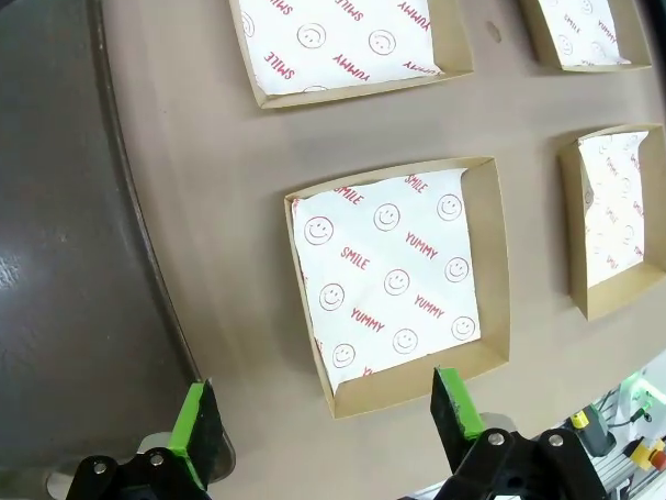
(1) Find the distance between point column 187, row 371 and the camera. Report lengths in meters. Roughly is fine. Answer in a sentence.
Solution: In camera coordinates, point column 187, row 371 has a depth of 0.24 m.
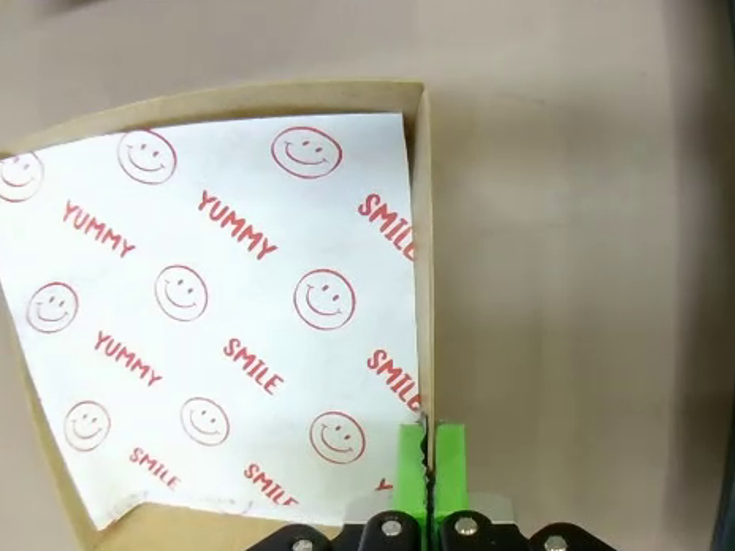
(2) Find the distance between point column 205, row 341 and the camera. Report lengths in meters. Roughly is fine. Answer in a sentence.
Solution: In camera coordinates, point column 205, row 341 has a depth of 0.15 m.
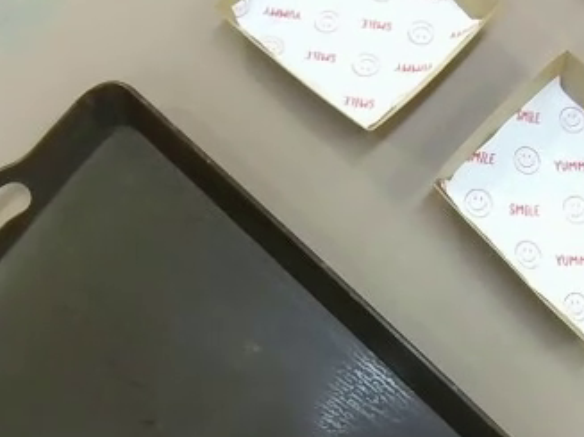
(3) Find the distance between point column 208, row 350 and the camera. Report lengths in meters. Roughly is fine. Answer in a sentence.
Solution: In camera coordinates, point column 208, row 350 has a depth of 0.39 m.
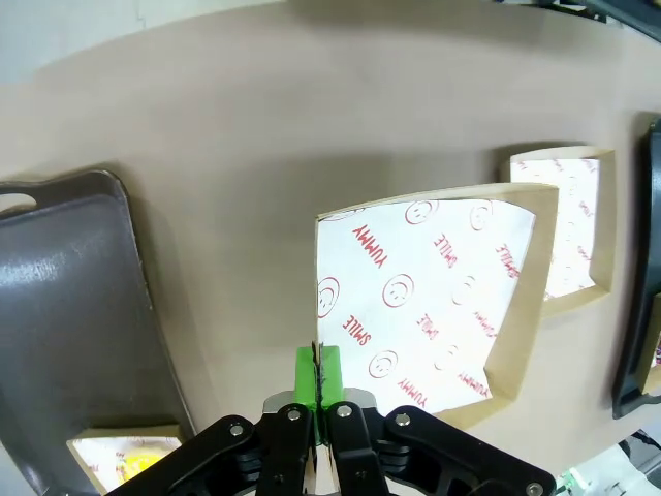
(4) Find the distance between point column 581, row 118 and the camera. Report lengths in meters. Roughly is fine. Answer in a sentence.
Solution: In camera coordinates, point column 581, row 118 has a depth of 0.28 m.
